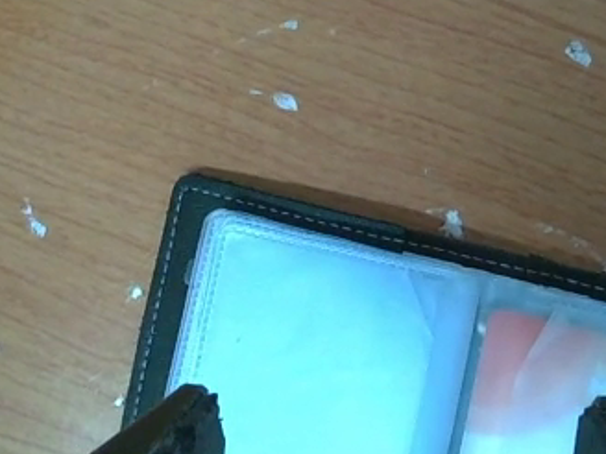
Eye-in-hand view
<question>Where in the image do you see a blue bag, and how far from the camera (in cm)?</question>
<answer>not in this picture</answer>
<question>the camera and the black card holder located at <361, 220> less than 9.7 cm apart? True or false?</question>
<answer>false</answer>
